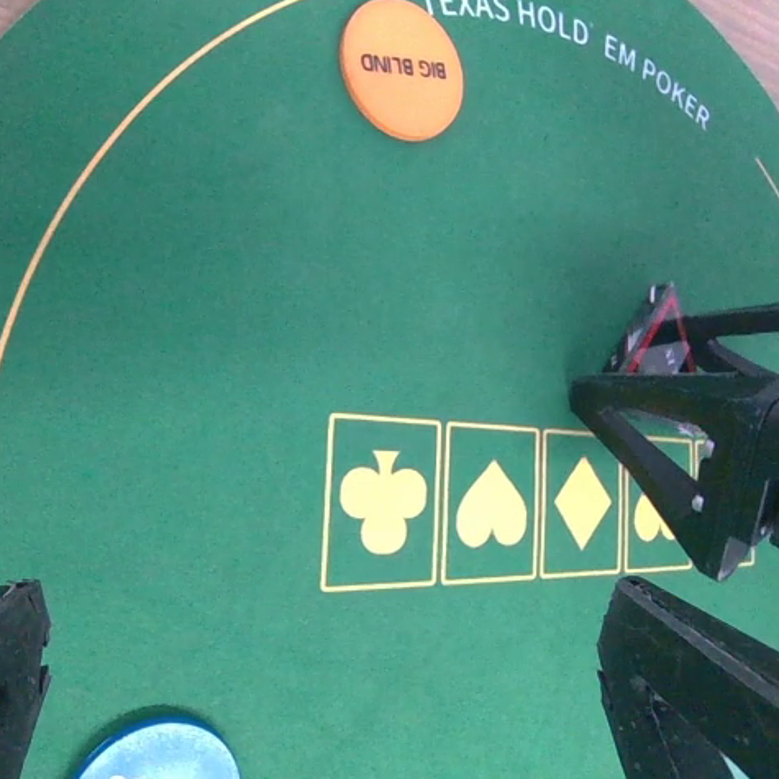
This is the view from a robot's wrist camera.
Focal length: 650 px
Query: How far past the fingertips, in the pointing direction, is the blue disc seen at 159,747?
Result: 4.2 centimetres
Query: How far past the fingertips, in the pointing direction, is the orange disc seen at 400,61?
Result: 17.5 centimetres
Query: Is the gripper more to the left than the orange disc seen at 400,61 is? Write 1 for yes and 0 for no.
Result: 1
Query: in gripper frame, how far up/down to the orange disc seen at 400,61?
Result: 8.0 centimetres up
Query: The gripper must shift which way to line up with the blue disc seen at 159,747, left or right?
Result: Left
